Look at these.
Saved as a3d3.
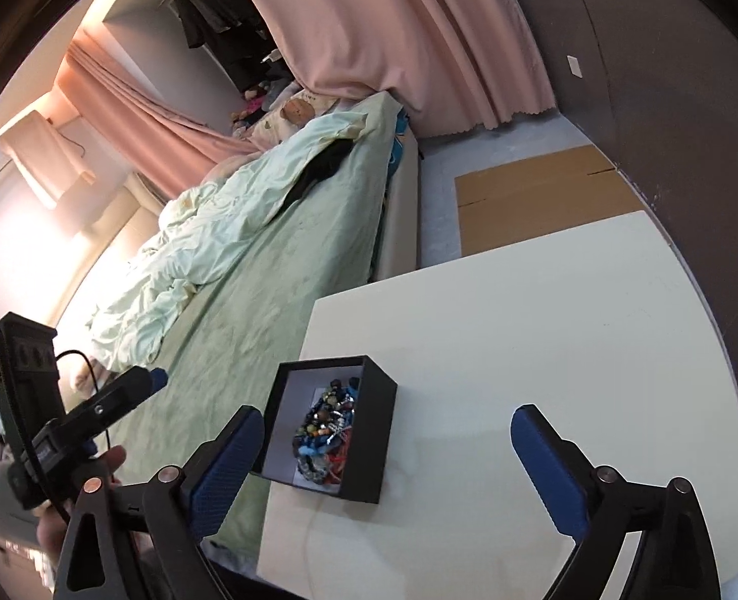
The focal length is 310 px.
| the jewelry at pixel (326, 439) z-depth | 23.7 centimeters |
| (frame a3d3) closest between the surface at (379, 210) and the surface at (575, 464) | The surface at (575, 464) |
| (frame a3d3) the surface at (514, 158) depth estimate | 118.0 centimeters |
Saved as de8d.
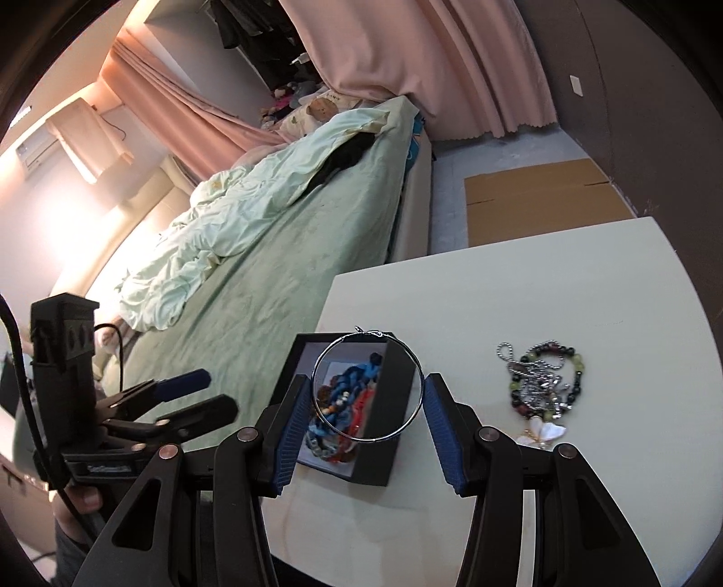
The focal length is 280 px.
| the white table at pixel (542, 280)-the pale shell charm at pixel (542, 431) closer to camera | The pale shell charm |
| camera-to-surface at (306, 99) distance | 158.9 centimeters |
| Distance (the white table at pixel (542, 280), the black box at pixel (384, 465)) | 22.0 centimeters |
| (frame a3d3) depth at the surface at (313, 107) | 152.3 centimeters |
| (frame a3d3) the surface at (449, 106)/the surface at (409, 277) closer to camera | The surface at (409, 277) |
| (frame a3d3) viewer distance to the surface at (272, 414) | 27.4 centimeters |
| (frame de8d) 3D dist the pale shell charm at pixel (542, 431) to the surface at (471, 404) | 6.4 centimeters |
